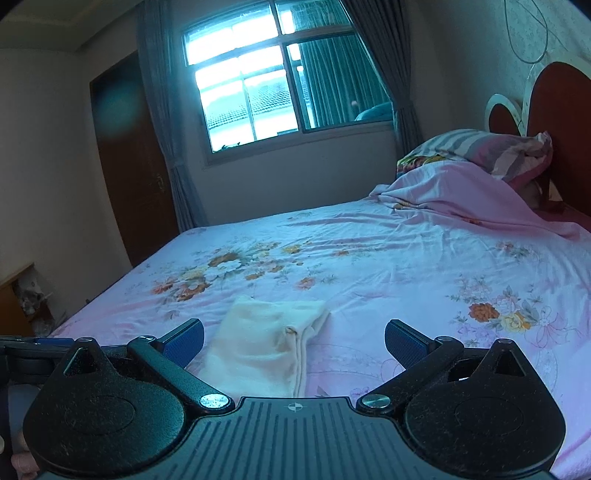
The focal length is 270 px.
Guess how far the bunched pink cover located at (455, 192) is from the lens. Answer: around 0.83 meters
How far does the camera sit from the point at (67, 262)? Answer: around 2.03 meters
